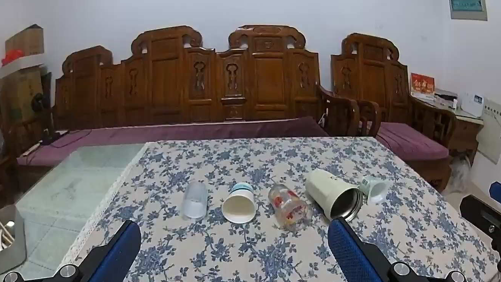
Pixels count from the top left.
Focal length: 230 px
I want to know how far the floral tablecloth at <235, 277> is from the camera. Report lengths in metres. about 0.360m
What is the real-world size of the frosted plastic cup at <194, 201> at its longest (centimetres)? about 8.8cm
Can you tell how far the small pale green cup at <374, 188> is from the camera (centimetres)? about 50.4cm
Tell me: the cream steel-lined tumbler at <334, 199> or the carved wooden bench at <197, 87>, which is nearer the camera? the cream steel-lined tumbler
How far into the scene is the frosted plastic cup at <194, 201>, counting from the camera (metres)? about 0.497m
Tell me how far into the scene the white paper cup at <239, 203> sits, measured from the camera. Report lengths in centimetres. about 47.6cm
